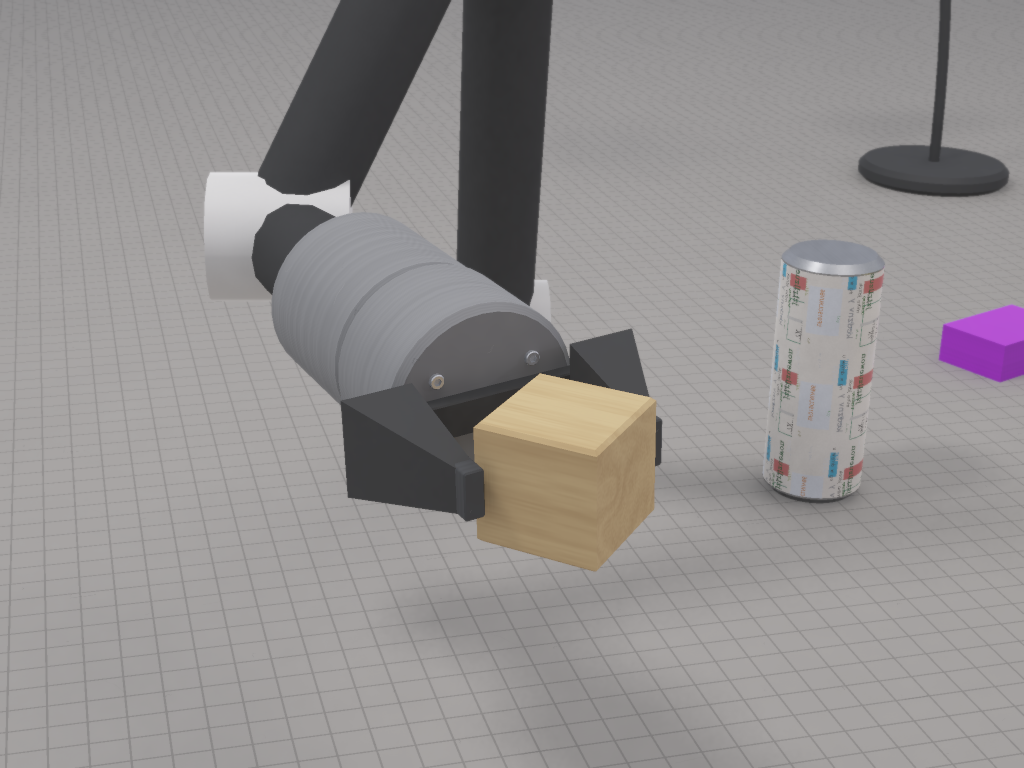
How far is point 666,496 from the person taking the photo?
0.873 meters

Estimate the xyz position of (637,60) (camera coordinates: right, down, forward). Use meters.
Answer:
(0.161, -0.416, 2.080)

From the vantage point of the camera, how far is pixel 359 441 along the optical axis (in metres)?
0.484

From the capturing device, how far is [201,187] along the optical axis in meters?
1.448

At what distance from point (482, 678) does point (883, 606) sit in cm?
20.1

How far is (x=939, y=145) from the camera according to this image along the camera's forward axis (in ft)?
4.982

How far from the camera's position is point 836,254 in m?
0.837

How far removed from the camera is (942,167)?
4.935 ft

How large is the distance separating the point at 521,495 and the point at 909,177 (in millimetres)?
1099

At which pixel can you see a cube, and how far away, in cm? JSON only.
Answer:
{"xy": [566, 470], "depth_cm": 45.0}

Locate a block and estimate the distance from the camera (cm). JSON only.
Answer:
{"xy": [987, 343], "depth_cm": 104.4}

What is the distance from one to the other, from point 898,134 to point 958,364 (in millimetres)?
702

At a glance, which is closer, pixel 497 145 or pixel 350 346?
pixel 350 346

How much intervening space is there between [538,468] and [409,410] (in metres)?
0.049

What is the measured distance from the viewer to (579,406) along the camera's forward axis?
1.538ft

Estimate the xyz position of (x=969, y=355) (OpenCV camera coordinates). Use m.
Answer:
(0.299, -0.019, 1.057)

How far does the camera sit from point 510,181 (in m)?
0.762

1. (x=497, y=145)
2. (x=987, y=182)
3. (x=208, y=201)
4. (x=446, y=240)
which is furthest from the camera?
(x=987, y=182)

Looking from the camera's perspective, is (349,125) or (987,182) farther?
(987,182)
